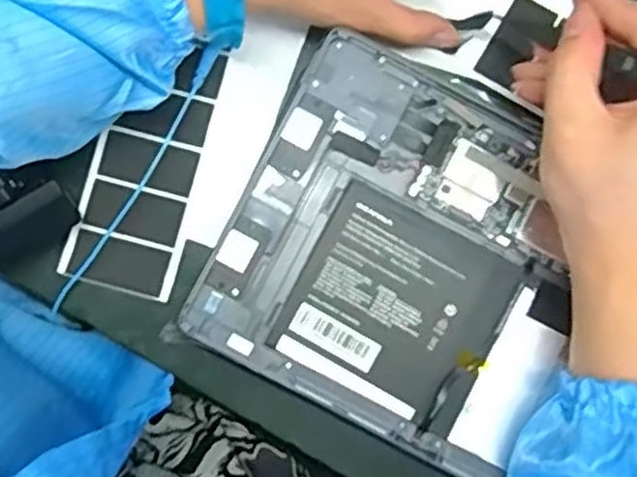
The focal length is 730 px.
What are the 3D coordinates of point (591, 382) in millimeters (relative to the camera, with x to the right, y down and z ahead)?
(114, 60, 312)

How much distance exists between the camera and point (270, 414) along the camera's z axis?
375mm

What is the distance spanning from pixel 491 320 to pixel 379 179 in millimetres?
87

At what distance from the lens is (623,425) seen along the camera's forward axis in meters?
0.299

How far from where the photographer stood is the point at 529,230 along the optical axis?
1.186 feet

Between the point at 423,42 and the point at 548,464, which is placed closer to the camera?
the point at 548,464

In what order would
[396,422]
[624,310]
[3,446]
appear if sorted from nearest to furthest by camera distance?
[3,446] < [624,310] < [396,422]

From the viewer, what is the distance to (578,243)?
1.024 ft

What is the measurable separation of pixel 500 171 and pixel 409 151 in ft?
0.151

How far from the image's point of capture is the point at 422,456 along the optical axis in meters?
0.352

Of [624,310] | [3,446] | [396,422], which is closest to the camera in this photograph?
[3,446]

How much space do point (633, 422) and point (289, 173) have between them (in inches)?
7.17

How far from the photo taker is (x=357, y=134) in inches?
14.01

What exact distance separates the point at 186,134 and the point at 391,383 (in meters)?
0.163

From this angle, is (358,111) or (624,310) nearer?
(624,310)

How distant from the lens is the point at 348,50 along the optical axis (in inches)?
13.91

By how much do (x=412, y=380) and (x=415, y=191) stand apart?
0.300 ft

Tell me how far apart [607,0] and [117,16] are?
0.206 m

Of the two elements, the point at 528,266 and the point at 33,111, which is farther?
the point at 528,266

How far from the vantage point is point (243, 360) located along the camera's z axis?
349mm

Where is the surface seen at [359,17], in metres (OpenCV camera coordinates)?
(0.020, -0.108, 0.351)

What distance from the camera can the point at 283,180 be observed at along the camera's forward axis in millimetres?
353

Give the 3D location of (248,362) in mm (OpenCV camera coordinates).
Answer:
(-34, 59, 349)
